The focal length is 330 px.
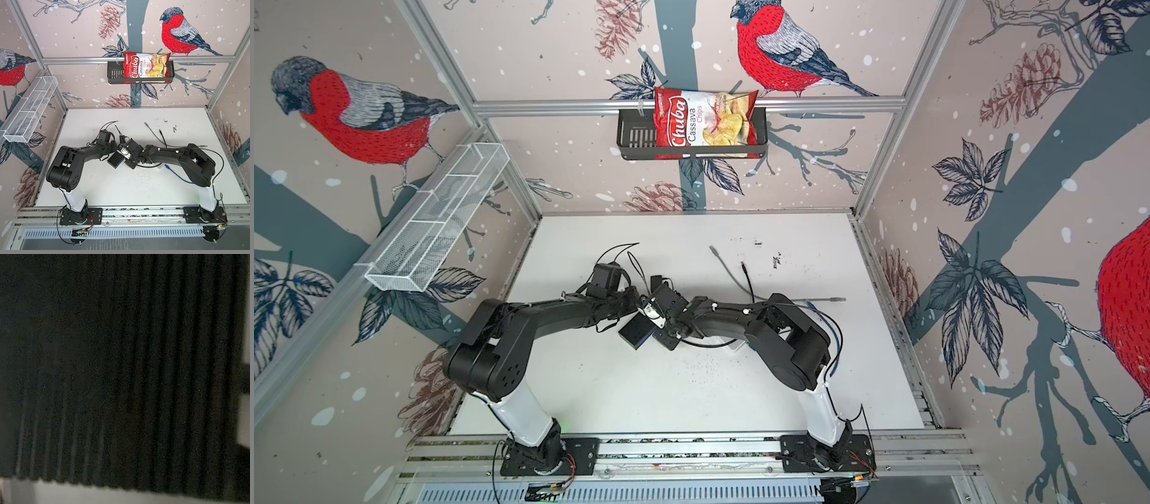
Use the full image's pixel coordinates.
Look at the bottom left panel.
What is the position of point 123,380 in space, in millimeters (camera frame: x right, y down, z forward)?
(-1, 0, 81)

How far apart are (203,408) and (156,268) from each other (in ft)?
0.105

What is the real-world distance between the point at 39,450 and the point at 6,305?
0.031 metres

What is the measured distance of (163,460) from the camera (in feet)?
0.277

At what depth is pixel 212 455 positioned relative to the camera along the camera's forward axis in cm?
8.9

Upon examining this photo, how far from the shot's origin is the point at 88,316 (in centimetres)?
7.9

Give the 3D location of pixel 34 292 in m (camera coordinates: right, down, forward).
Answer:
(-0.020, -0.018, 0.074)

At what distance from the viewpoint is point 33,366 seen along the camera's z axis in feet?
0.240

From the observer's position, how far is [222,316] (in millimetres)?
91

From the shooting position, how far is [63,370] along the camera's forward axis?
0.076m

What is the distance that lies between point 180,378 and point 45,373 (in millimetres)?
31

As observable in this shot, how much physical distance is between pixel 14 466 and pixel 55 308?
3.4cm

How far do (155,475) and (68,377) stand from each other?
0.028m

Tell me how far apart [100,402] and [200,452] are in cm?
2.5

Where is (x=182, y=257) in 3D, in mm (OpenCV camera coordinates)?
(12, -27, 88)

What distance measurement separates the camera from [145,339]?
8.4 centimetres

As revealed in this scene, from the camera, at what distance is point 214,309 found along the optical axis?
9.2cm

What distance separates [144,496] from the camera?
0.113 meters
